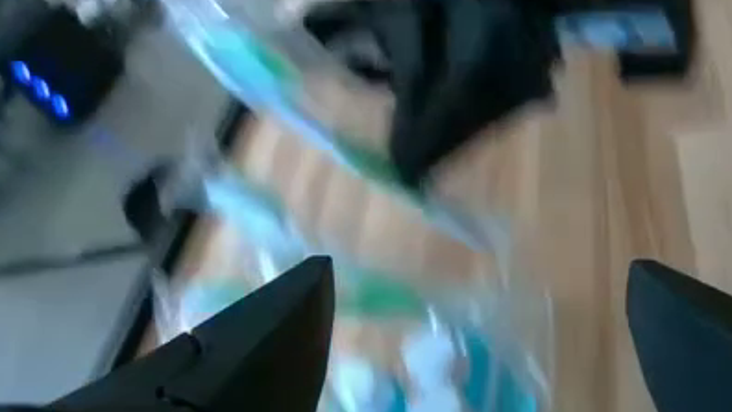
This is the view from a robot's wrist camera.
For the point at [710, 122] and the point at [93, 115], which is farther from the camera? Answer: the point at [93, 115]
depth from camera for the point at [117, 76]
Round it. Answer: approx. 3.6m
As seen in the photo, which lies farther from the camera: the point at [119, 224] or the point at [48, 96]? Answer: the point at [48, 96]
